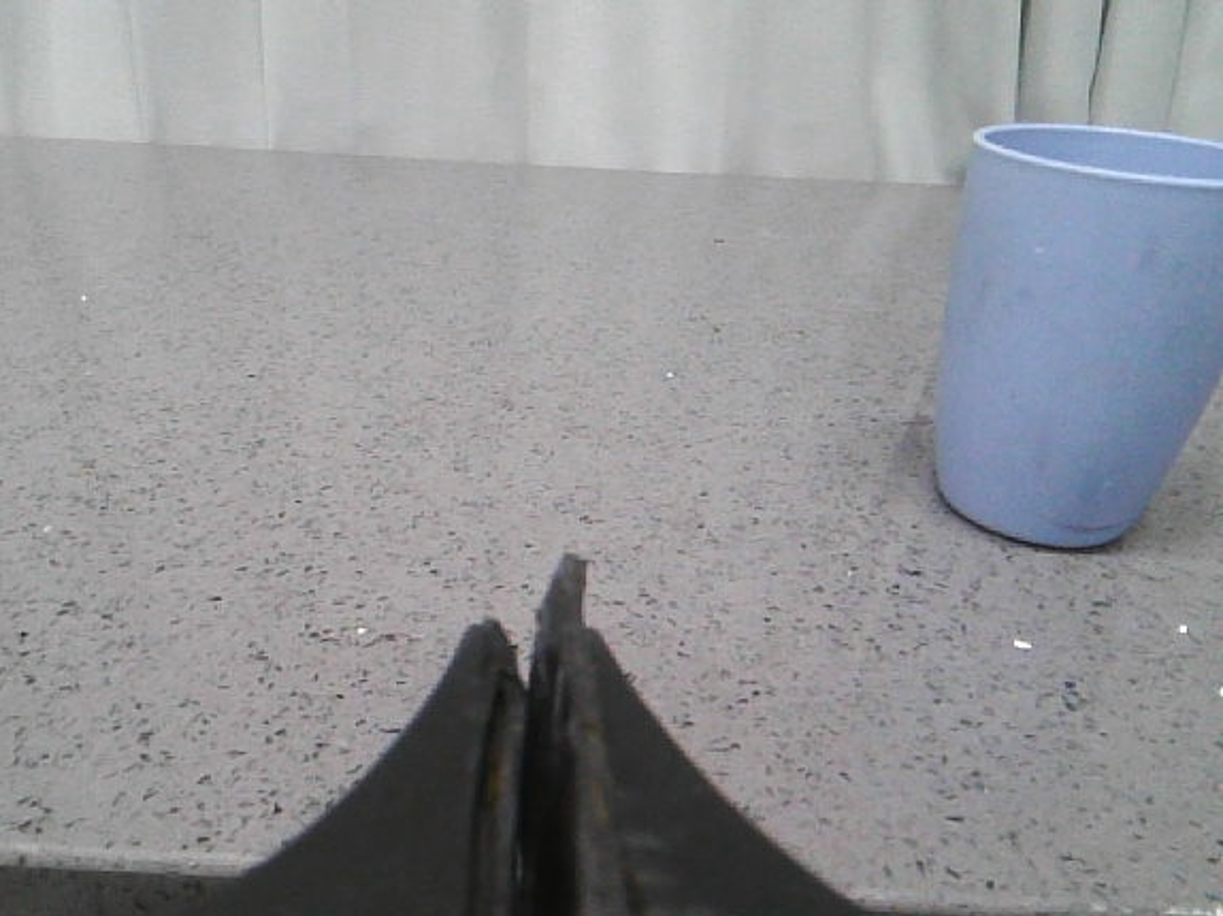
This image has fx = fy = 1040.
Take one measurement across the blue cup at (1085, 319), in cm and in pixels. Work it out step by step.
Real size ≈ 12.1 cm
Edges: (1061, 547), (1107, 128)
Apparent size = √((1107 - 1061)² + (547 - 128)²) = 422 px
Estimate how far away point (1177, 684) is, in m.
0.244
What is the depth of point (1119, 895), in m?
0.188
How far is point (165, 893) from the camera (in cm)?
18.7
